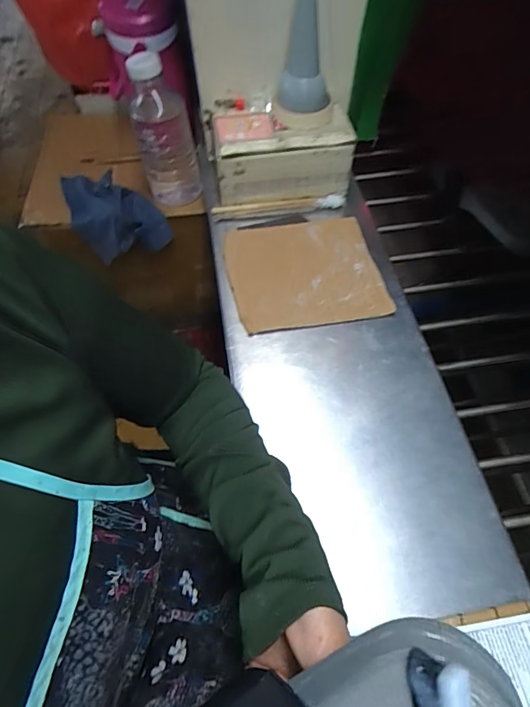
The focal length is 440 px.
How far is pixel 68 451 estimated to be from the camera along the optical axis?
0.733ft

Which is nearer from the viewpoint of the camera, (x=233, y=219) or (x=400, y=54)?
(x=233, y=219)

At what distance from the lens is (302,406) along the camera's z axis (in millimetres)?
479

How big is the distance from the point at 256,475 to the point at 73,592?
13.5cm

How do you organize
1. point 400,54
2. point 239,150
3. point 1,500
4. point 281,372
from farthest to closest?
point 400,54, point 239,150, point 281,372, point 1,500

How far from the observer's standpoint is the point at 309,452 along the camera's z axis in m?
0.45

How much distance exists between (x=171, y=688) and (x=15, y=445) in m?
0.27

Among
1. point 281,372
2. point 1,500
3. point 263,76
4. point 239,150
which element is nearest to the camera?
point 1,500

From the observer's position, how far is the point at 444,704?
16.3 centimetres

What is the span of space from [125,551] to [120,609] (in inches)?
1.11

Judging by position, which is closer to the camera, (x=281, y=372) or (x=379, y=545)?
(x=379, y=545)

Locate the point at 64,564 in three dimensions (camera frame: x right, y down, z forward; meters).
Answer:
(-0.097, 0.102, 0.211)

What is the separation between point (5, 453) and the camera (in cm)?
19.4

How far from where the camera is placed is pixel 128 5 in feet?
2.23

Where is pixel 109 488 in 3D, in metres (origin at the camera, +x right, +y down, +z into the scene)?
(-0.088, 0.076, 0.246)

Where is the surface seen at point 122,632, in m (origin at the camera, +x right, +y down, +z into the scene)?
(-0.076, 0.149, 0.233)

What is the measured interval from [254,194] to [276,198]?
33mm

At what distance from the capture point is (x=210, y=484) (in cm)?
32.0

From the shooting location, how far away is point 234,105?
639 millimetres

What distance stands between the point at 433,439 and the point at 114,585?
344 millimetres

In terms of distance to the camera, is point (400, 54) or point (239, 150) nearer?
point (239, 150)

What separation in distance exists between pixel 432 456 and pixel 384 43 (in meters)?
0.67

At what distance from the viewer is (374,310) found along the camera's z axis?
1.776ft
